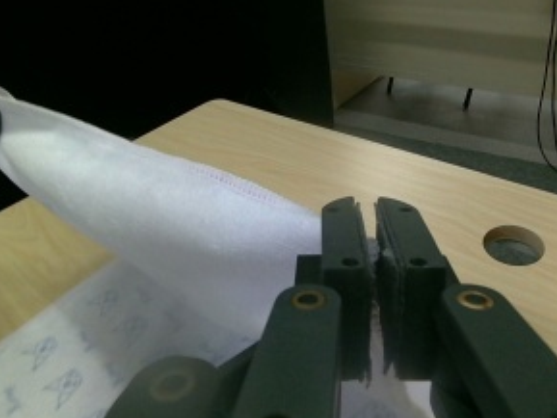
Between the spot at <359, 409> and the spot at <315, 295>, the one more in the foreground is the spot at <315, 295>.
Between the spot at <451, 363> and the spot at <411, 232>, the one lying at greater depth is the spot at <411, 232>.
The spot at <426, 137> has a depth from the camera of 166 cm.
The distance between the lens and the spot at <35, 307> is 42 cm.
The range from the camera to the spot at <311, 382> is 5 cm.
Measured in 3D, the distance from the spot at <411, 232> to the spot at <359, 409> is 21 cm.
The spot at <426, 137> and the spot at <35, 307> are 154 cm apart.
